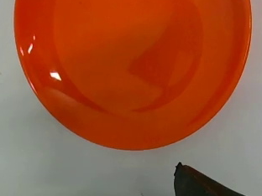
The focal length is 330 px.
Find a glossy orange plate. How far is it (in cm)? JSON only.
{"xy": [132, 33], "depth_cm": 20.9}
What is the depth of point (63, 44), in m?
0.229
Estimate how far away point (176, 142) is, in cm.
21.2
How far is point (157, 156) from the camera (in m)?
0.239
